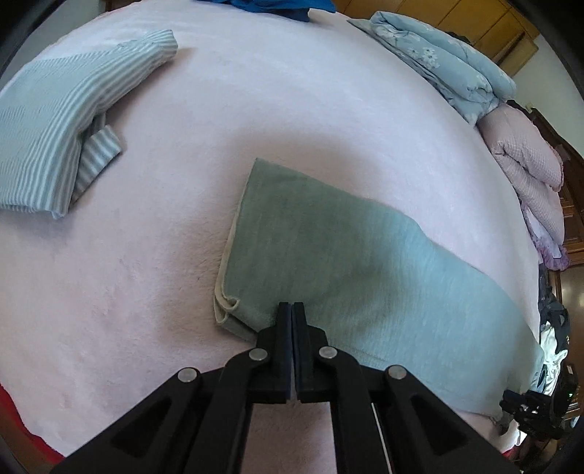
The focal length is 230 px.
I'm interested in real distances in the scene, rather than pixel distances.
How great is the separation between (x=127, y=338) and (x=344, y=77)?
1.066 ft

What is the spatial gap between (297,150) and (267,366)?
0.134 m

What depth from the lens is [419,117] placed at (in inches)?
9.78

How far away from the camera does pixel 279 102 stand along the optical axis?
15.8cm

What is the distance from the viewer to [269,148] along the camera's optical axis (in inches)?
5.51

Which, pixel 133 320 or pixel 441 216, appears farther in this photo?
pixel 441 216

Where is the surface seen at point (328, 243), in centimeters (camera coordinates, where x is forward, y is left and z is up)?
(12.8, -2.5, 0.4)

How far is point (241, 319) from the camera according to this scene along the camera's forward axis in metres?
0.103

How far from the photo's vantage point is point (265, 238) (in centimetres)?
12.1

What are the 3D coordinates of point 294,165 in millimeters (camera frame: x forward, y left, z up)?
(141, -6, 56)

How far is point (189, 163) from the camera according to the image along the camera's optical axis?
0.400 ft

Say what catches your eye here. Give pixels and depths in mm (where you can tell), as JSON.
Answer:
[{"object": "folded blue-and-white striped garment", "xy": [61, 120]}, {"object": "pink bed", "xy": [255, 109], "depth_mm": 149}, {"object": "bright blue garment", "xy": [277, 7]}, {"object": "sage-green folded garment", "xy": [365, 263], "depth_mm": 131}]

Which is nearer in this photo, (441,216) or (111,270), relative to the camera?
(111,270)

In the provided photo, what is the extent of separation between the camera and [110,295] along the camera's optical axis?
88 mm

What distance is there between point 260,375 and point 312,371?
0.018 meters

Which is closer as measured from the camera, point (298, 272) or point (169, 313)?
point (169, 313)

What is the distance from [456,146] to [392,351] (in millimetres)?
369

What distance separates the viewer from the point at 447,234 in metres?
0.170
